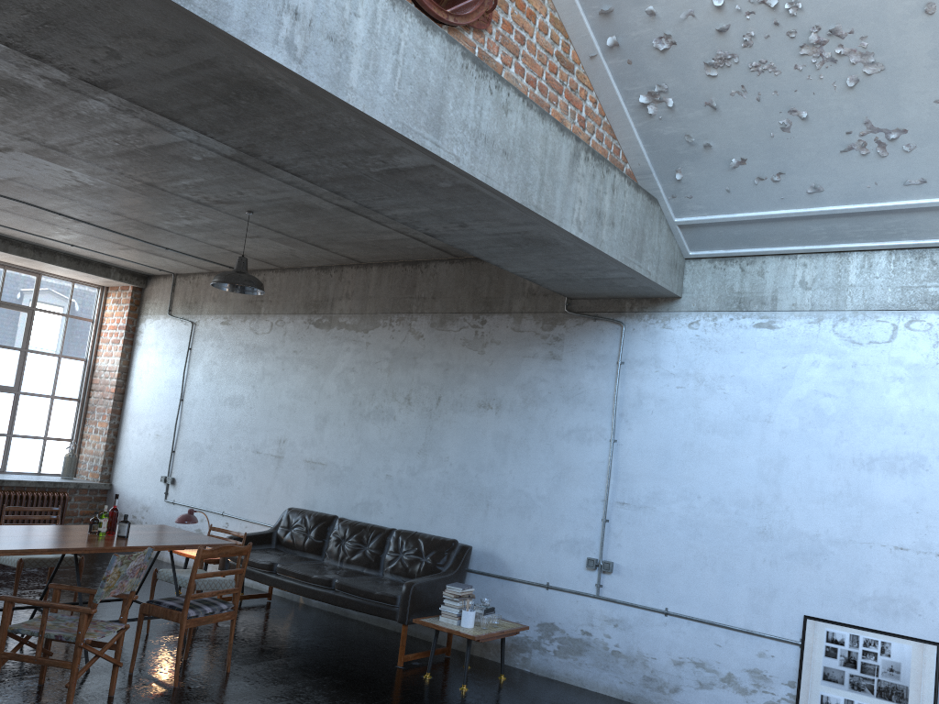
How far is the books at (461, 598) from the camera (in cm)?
695.2
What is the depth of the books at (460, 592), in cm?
696.8
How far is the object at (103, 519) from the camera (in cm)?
644.7
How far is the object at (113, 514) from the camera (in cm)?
655.6
